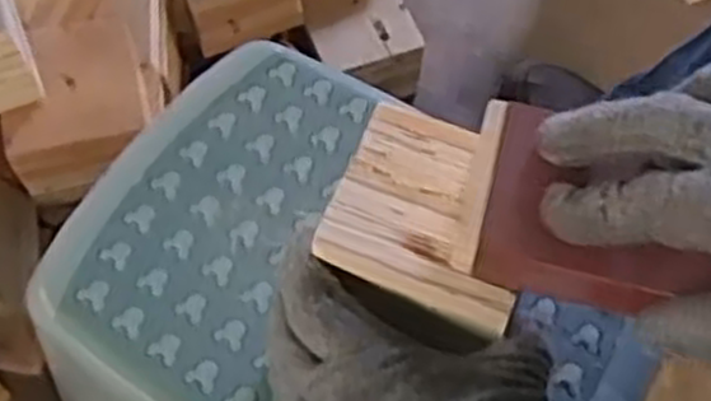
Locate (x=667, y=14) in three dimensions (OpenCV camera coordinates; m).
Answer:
(0.312, -0.186, 0.981)

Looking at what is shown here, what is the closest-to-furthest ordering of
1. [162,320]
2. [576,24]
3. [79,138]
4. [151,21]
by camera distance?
[162,320]
[79,138]
[151,21]
[576,24]

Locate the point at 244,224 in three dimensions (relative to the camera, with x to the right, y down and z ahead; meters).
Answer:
(-0.060, 0.013, 0.545)

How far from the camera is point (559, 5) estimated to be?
3.159 ft

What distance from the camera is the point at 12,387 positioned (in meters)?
0.826

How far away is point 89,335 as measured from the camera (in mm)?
519

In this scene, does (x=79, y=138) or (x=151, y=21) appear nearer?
(x=79, y=138)

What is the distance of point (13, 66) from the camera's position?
615 millimetres

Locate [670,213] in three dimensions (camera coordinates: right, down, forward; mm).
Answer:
(114, 5, 357)

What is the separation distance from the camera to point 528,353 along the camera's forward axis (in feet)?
1.432

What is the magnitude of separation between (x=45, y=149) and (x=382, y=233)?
0.302m

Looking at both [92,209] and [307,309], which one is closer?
[307,309]

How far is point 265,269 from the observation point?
53.3 cm

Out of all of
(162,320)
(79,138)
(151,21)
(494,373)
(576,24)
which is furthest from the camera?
(576,24)

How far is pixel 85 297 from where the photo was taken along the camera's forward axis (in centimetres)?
52.4

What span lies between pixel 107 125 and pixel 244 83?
0.121 m

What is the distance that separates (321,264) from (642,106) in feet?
0.516

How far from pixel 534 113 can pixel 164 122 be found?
246 millimetres

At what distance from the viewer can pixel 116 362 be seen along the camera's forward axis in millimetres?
511

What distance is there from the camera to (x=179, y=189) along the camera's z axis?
553 millimetres

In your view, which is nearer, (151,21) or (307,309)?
(307,309)

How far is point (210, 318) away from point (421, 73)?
470 mm

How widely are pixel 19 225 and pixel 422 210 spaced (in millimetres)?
395
